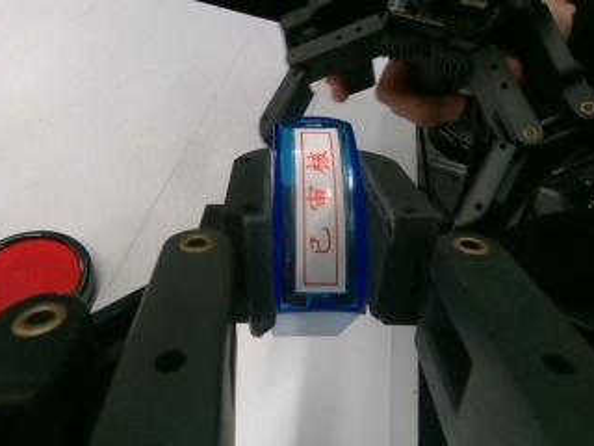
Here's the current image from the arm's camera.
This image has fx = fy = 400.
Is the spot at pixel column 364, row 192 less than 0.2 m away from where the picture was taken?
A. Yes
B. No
A
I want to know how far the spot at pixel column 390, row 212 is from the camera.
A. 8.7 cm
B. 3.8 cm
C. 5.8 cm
A
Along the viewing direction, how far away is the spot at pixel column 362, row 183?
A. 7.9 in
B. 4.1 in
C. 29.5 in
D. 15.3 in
B
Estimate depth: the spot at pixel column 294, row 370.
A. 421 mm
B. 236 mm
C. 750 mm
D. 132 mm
B
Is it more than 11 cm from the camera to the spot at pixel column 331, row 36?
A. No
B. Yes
B
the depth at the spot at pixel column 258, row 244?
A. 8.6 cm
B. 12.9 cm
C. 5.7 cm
A
